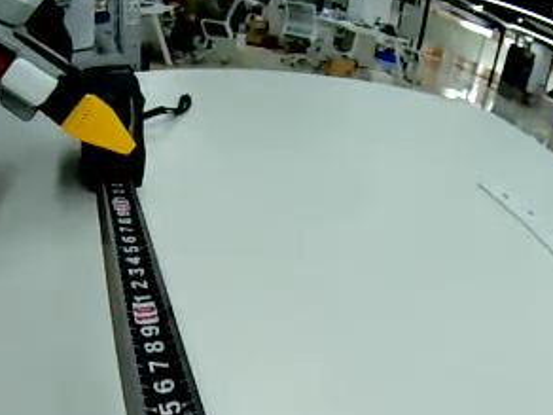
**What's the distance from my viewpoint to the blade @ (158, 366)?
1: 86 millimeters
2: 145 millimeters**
2

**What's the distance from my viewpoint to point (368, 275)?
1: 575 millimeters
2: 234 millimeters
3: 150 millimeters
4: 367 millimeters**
2

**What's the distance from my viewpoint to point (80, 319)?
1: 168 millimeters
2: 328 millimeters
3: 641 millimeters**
1

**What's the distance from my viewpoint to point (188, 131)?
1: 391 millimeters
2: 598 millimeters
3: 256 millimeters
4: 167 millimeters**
1

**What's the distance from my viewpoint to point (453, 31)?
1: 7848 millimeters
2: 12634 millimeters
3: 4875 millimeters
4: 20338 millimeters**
3

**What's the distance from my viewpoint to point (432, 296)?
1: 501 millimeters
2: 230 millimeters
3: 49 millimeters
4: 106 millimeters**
2

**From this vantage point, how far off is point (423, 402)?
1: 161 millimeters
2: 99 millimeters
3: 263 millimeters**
1

